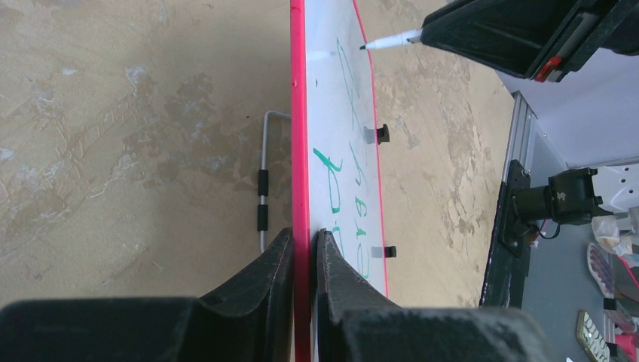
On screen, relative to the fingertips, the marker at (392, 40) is higher.
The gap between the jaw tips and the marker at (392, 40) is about 18 cm.
